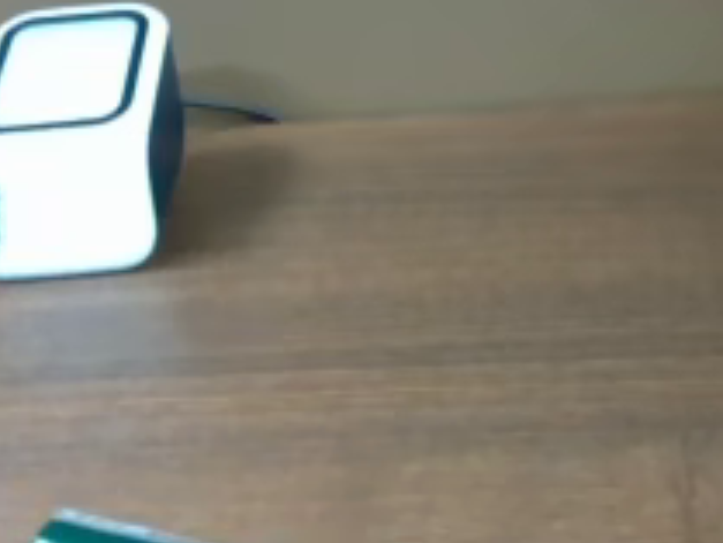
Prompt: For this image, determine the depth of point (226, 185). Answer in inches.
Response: 23.4 inches

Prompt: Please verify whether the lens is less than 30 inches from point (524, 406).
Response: yes

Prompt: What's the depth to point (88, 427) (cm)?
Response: 43.7 centimeters

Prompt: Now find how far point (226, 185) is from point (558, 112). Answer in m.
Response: 0.188 meters

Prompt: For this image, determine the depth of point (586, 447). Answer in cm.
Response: 38.8 centimeters

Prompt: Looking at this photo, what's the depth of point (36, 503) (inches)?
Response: 15.9 inches

